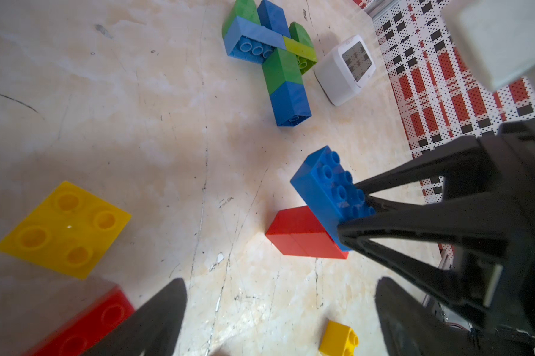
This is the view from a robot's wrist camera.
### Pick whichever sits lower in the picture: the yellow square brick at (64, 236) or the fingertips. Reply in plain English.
In the picture, the fingertips appear lower than the yellow square brick at (64, 236).

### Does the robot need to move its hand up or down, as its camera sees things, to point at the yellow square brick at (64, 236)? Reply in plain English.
I'd say up.

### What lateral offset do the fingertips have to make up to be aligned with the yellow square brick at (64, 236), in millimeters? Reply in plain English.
It comes to 95 millimetres to the left.

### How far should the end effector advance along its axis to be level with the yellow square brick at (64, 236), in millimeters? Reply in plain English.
Around 5 millimetres forward.

